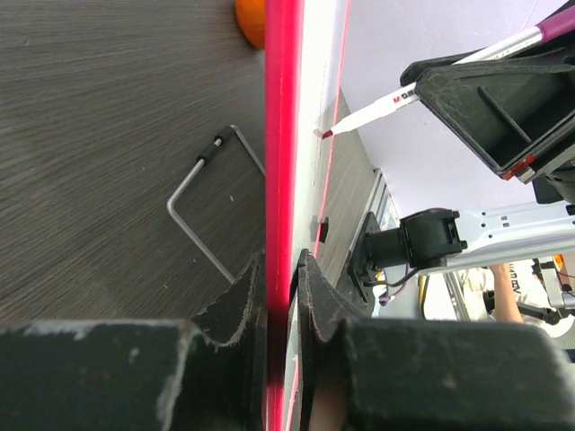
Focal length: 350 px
So is the marker at (558,24) left of the fingers, or right of them? Relative to the gripper, the marker at (558,24) is on the right.
Along the direction of approach, how far does the marker at (558,24) lie ahead of the tips? Roughly is fine. Only counting the approach direction, the marker at (558,24) is forward of the fingertip plane by 12 cm.
